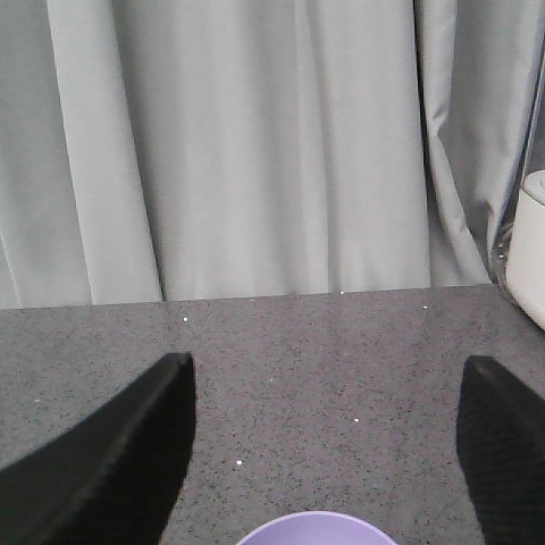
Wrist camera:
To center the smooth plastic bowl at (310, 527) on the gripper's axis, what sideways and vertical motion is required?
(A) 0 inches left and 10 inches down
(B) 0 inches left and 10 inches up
A
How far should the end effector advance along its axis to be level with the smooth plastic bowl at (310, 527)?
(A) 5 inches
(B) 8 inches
B
